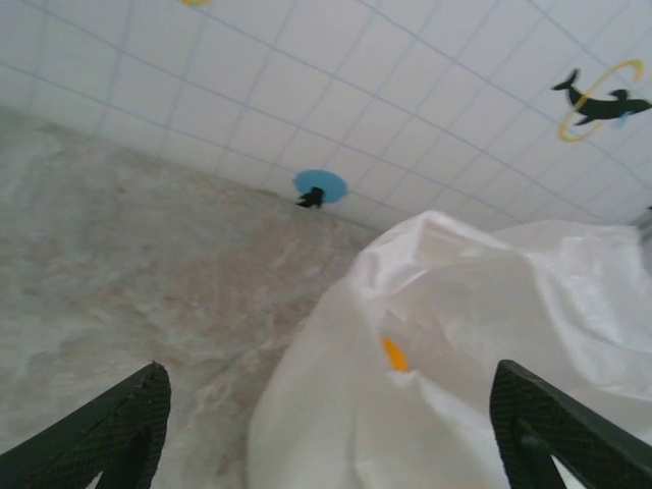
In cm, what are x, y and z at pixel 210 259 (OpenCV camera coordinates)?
(-13.2, 1.5, 46.1)

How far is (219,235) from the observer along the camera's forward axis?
1.603ft

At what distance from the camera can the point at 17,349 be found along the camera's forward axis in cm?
30.9

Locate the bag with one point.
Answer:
(489,306)

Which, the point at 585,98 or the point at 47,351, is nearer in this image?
the point at 47,351

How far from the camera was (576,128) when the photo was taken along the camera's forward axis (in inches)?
23.52

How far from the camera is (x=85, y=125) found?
19.30 inches

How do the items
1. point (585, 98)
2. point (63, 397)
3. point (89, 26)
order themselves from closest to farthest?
point (63, 397), point (89, 26), point (585, 98)

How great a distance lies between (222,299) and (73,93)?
0.978ft

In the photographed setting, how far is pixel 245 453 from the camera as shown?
34.7 centimetres

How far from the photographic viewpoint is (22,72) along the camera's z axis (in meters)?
0.44

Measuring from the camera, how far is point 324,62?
47.4 cm

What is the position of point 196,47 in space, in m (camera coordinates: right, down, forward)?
(-0.144, -0.222, 0.442)

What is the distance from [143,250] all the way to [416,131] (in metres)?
0.39

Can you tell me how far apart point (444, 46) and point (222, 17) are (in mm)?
260

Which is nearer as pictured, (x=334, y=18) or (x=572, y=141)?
(x=334, y=18)

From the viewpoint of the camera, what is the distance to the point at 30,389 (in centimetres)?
29.7

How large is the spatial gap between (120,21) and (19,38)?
10.6 cm
